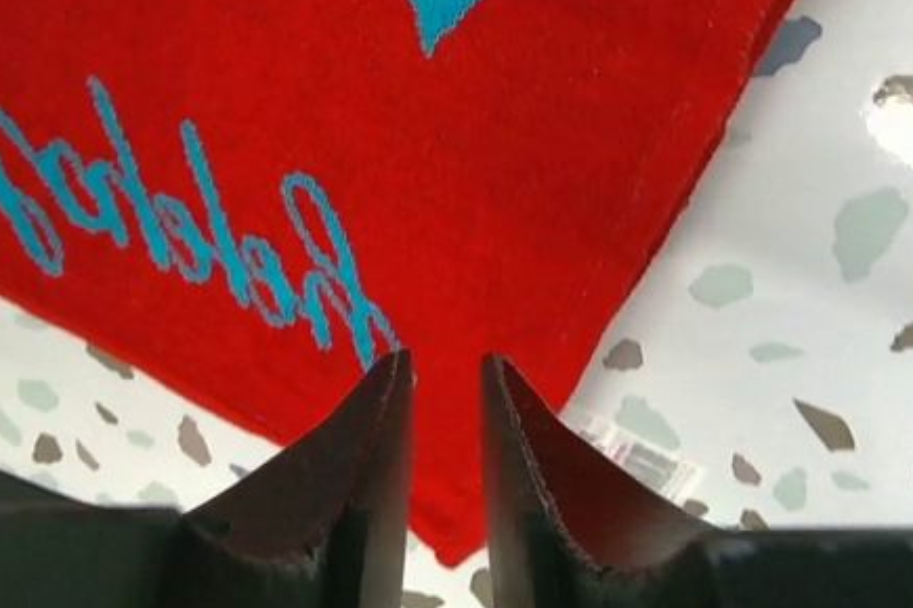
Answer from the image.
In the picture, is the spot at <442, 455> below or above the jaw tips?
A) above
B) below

B

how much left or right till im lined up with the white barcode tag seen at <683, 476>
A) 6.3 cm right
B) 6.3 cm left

A

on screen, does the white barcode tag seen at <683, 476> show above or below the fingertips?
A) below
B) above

A

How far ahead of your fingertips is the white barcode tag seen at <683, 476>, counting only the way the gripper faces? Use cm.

1.8 cm

